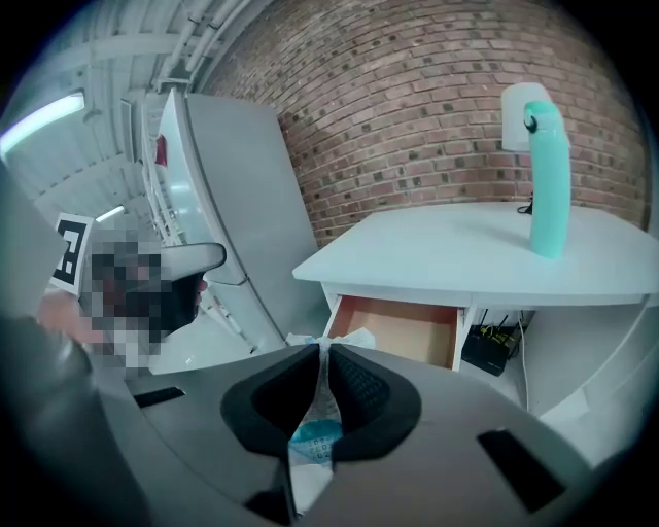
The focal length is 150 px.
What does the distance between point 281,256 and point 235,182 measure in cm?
37.0

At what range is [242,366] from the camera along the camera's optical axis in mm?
64

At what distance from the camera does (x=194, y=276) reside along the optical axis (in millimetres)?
126

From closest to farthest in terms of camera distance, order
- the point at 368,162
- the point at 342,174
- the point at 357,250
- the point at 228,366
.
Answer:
the point at 228,366 → the point at 357,250 → the point at 368,162 → the point at 342,174

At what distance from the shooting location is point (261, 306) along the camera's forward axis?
0.62m

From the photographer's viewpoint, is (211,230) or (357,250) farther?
(211,230)

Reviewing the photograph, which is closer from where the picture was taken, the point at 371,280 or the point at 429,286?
the point at 429,286

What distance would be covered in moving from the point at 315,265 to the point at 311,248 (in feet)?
1.82

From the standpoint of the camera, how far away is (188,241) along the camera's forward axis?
0.68 meters

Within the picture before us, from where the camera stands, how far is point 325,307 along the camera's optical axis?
1005 millimetres

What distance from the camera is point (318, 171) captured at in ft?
2.48

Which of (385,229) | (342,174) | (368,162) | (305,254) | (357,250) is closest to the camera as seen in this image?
(357,250)

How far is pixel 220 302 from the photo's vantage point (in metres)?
0.91

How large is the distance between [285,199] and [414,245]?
645mm

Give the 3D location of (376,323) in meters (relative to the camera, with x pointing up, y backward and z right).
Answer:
(-0.160, -0.413, 0.138)

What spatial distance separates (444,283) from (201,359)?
6.853ft

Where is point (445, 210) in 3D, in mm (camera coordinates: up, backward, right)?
(202, -458, 420)

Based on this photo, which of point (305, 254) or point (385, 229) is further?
point (305, 254)

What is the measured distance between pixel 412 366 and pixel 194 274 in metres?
0.18

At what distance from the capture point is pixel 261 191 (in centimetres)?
60.0

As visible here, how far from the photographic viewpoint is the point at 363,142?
57.8cm

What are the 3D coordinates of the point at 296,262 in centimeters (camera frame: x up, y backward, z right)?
(2.1, -78.3, -16.1)

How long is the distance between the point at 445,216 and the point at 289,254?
2.160 feet
